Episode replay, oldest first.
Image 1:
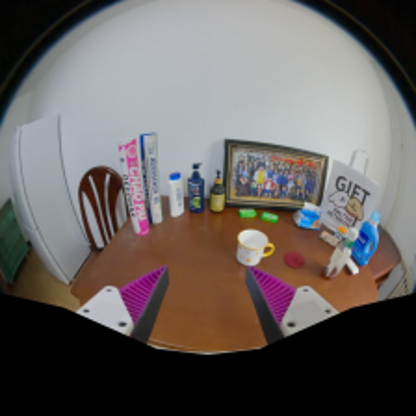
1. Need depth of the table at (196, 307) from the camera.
Roughly 374 mm.
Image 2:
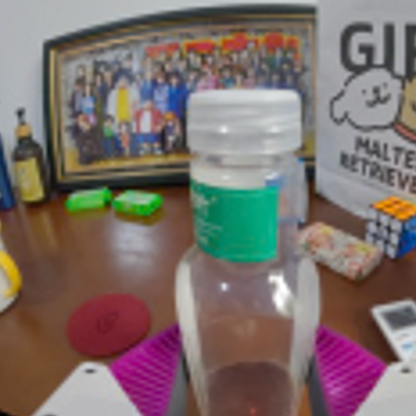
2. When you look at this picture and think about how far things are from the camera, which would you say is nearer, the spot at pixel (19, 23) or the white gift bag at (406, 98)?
The white gift bag at (406, 98) sits closer.
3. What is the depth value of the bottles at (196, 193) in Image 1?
Its depth is about 736 mm.
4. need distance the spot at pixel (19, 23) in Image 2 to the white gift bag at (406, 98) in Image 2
864 mm
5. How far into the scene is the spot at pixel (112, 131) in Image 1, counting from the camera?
The spot at pixel (112, 131) in Image 1 sits about 765 mm away.
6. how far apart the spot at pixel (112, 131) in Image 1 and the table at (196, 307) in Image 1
It comes to 988 mm.
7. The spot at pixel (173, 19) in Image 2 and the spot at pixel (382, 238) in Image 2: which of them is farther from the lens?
Probably the spot at pixel (173, 19) in Image 2.
